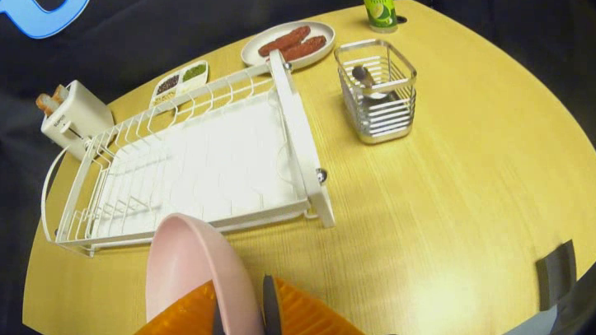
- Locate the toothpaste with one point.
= Can't see any toothpaste
- Please report the distance between the lens and point (x=434, y=6). [inches] Digits only.
= 28.9
- Estimate, in the real 3D scene, the distance from the counter near (x=458, y=193) to point (x=471, y=99). [inches] Digits only.
= 7.6
- Where in the image do you see a white dish rack, and how far from the camera (in inches)?
= (x=194, y=160), 15.8 inches
